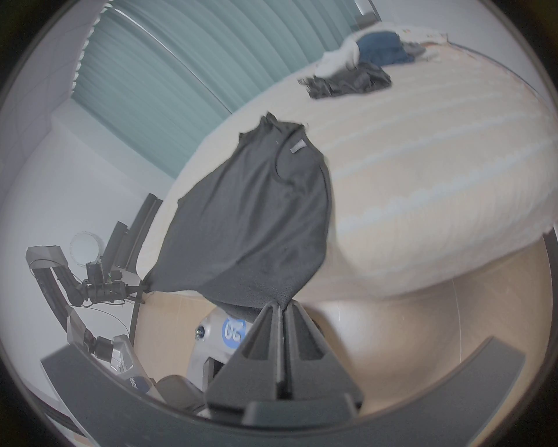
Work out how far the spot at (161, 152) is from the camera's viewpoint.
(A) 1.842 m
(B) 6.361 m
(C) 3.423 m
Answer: (A) 1.842 m
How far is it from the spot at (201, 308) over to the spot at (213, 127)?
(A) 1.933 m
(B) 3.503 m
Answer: (A) 1.933 m
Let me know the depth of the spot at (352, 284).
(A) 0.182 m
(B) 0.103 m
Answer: (A) 0.182 m
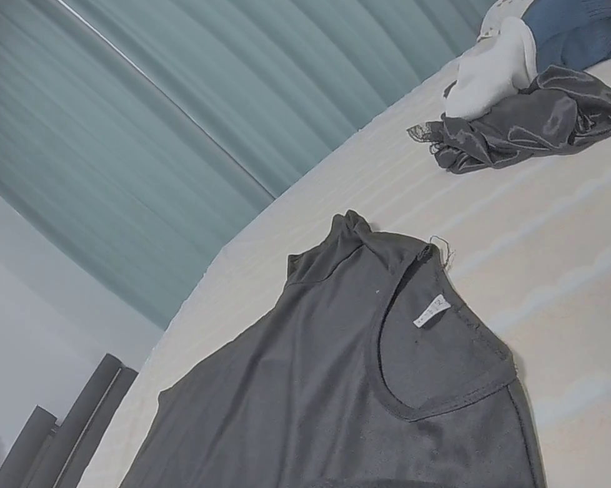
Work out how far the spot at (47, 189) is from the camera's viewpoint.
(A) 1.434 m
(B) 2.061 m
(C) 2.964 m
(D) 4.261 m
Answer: (B) 2.061 m
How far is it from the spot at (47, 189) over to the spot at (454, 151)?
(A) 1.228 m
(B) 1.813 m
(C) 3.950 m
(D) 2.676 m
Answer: (D) 2.676 m
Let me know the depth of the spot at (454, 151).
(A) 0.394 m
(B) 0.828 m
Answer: (A) 0.394 m
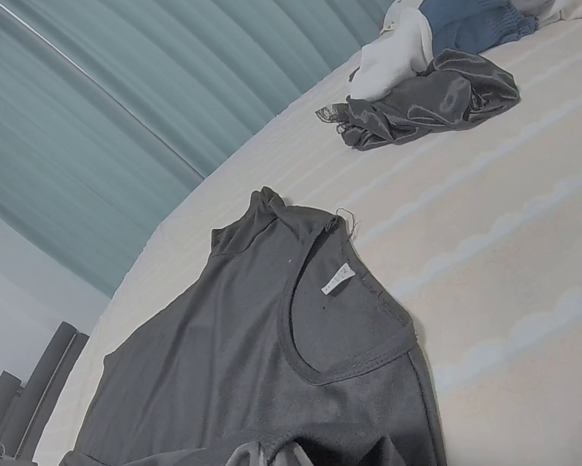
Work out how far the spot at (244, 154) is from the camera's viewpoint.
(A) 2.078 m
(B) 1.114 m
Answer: (B) 1.114 m
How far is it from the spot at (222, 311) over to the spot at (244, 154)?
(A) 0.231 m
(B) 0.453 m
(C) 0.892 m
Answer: (C) 0.892 m
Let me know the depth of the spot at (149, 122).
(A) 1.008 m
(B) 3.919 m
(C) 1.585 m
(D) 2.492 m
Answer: (C) 1.585 m
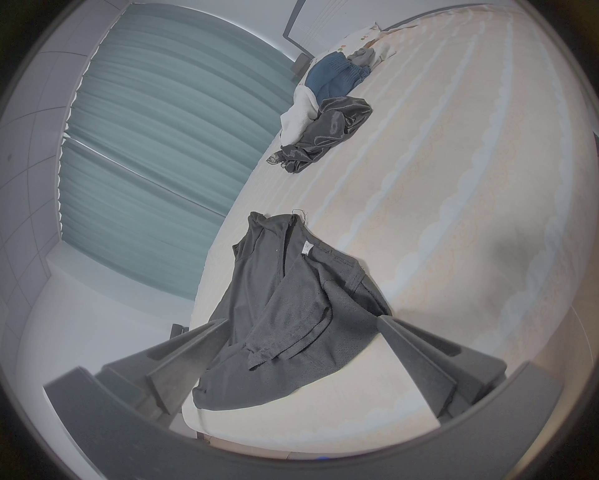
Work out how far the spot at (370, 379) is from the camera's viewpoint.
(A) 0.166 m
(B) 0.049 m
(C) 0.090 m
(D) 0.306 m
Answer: (C) 0.090 m
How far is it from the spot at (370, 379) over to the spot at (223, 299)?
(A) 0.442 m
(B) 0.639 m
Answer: (A) 0.442 m
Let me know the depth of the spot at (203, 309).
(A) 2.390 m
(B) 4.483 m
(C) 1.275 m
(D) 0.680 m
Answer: (D) 0.680 m
